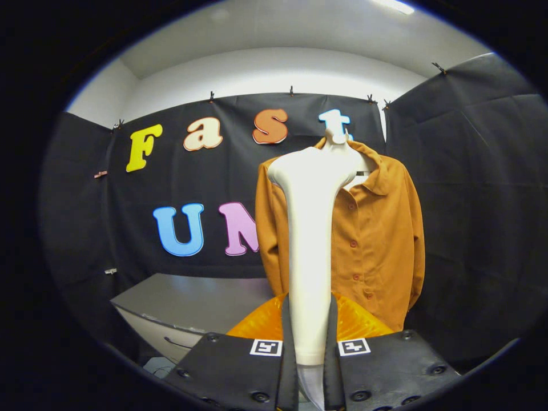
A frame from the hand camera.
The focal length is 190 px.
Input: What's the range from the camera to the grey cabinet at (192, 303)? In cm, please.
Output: Approx. 42.7 centimetres.
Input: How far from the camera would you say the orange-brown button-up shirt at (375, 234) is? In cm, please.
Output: Approx. 39.1 centimetres.
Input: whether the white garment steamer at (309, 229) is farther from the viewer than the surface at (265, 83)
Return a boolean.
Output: False
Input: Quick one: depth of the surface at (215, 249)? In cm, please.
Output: Approx. 94.2 centimetres.
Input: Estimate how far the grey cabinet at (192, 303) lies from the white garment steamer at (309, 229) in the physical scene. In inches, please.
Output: Approx. 19.7 inches.
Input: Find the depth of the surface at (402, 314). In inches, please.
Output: Approx. 13.4 inches.
